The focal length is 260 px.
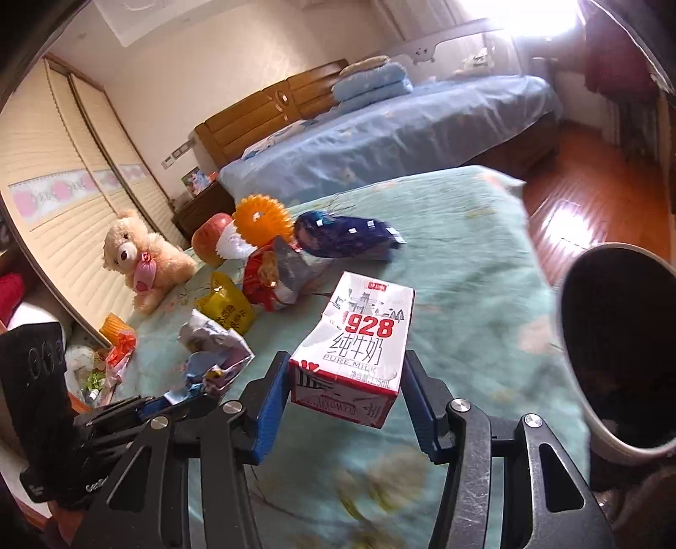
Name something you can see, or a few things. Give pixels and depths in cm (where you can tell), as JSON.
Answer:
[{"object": "orange ridged foam net", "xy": [262, 220]}, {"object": "red snack bag", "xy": [264, 275], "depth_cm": 23.9}, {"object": "beige teddy bear", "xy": [137, 257], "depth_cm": 39.6}, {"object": "yellow plastic packet", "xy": [225, 308], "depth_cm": 23.9}, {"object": "red-yellow apple", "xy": [209, 243], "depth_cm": 38.7}, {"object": "dark blue foil wrapper", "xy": [344, 236], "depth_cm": 23.3}]

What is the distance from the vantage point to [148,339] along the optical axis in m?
0.366

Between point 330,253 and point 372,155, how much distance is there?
18.00 inches

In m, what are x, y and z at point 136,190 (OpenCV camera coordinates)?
(-1.492, -0.720, 1.325)

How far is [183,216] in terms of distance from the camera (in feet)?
6.143

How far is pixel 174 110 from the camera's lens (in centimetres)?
163.4

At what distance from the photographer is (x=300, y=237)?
25.3cm

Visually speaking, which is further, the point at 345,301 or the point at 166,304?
the point at 166,304

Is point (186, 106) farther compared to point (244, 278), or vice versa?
point (186, 106)

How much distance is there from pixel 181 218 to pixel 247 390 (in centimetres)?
233.4

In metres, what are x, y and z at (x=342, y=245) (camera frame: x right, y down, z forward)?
(-0.001, -0.041, 0.234)

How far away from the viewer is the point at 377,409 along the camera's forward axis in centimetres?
9.9

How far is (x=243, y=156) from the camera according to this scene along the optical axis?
6.124 feet

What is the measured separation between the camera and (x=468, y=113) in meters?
0.638

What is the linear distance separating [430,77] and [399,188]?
2.227 meters

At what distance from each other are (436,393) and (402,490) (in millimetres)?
68

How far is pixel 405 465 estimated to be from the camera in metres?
0.113
